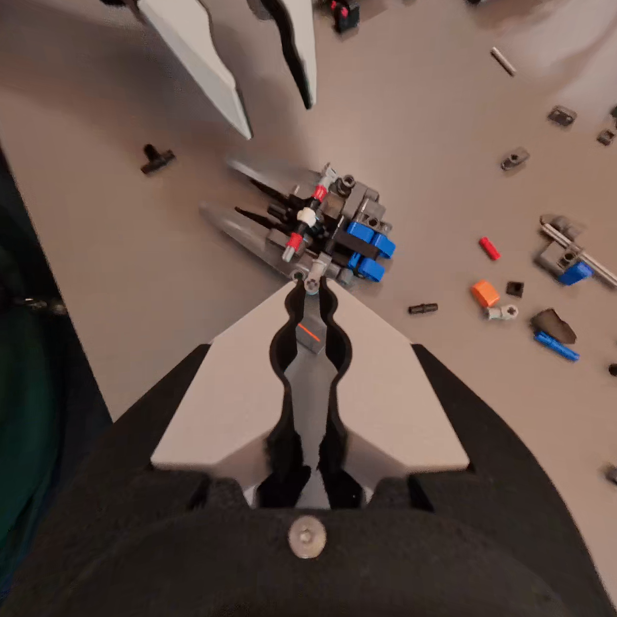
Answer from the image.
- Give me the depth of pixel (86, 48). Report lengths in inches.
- It's roughly 9.7in from the lens.
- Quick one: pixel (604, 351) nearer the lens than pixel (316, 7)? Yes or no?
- yes
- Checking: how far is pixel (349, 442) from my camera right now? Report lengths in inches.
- Approximately 2.7in.
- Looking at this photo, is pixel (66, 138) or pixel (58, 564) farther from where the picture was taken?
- Pixel (66, 138) is further away.
